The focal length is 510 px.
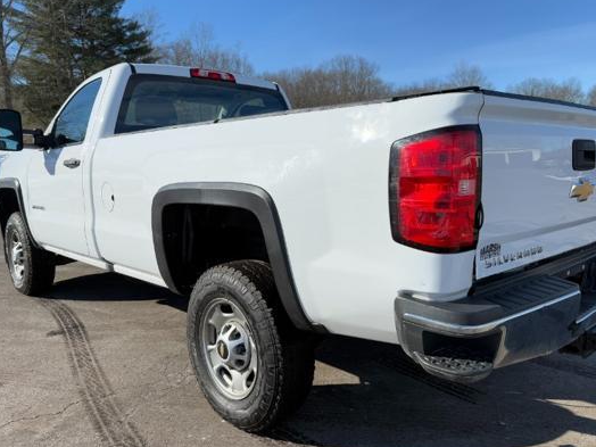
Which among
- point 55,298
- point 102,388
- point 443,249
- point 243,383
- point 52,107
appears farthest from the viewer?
point 52,107

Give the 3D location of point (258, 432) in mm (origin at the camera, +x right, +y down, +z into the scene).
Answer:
(-201, 1086, 2650)

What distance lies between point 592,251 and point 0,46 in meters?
33.8

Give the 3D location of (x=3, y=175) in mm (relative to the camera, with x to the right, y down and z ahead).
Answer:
(-3046, -497, 5427)

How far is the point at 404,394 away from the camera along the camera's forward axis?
3.10 m

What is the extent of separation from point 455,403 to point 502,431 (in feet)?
1.17

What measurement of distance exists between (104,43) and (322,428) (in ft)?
101

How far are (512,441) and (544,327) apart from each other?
88 cm

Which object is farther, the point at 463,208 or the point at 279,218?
the point at 279,218

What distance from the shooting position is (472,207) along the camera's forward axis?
6.21 ft

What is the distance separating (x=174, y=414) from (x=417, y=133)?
83.5 inches

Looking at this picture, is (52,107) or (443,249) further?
(52,107)

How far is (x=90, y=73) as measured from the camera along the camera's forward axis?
28.5m

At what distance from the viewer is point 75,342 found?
13.4 ft

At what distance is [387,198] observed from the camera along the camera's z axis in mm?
1933

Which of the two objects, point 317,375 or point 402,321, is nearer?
point 402,321

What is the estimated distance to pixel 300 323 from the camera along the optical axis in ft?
7.75

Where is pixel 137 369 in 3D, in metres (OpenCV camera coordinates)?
(-1.11, 1.01, 3.58)

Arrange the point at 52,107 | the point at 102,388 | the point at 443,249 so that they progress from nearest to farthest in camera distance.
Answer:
the point at 443,249 → the point at 102,388 → the point at 52,107

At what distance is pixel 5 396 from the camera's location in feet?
10.6

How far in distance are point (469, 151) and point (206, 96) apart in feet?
10.1

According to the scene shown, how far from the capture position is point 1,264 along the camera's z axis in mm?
7203

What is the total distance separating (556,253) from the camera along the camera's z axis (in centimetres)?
251
